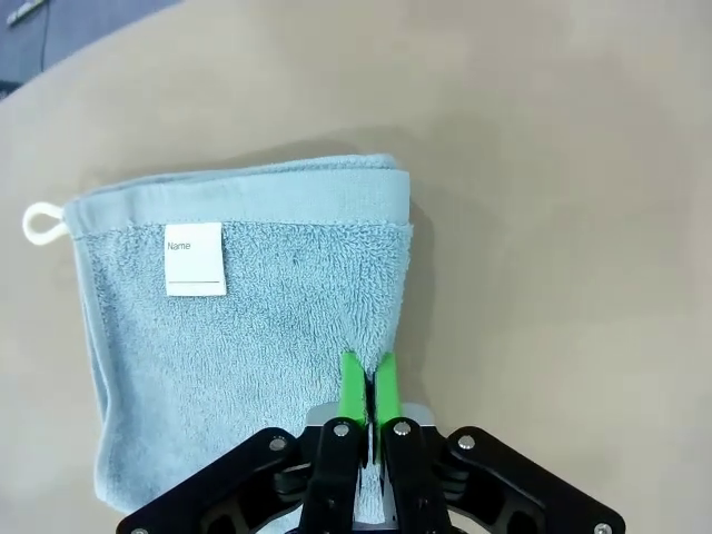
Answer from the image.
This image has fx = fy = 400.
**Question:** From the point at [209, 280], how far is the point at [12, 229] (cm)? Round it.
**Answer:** 19 centimeters

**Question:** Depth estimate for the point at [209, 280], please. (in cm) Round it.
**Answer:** 16 centimeters

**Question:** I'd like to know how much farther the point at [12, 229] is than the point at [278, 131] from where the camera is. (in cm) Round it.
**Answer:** 3 centimeters

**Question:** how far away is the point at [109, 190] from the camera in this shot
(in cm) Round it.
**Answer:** 16 centimeters

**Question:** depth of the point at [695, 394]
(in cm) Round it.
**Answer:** 16 centimeters

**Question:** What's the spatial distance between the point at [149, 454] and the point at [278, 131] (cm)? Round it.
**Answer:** 17 centimeters

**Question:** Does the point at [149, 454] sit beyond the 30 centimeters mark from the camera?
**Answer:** no

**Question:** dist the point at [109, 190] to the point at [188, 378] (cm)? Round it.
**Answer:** 9 centimeters

